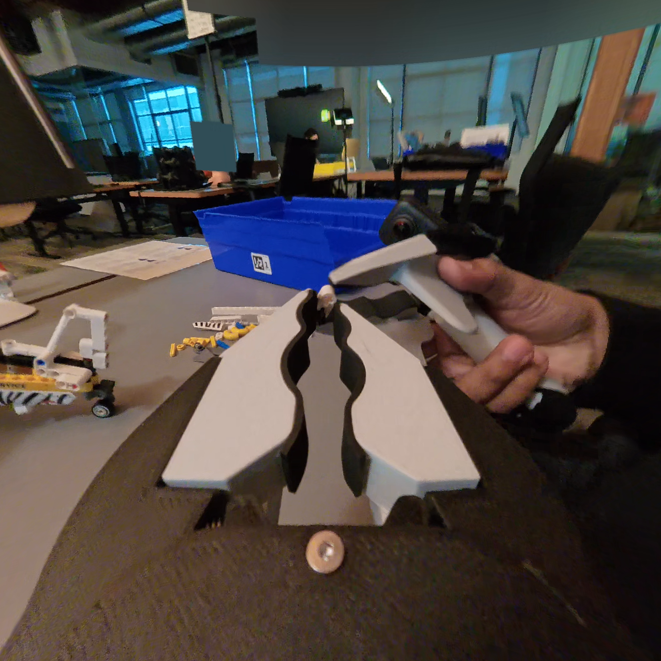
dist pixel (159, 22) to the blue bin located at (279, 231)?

Roughly 651.3 cm.

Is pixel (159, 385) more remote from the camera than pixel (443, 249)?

Yep.

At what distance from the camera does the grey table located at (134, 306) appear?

Roughly 45.7 cm.

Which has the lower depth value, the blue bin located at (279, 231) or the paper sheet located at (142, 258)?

The blue bin.

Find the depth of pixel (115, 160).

Roughly 441.4 cm.

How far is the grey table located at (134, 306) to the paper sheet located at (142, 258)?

Roughly 28.6 cm.

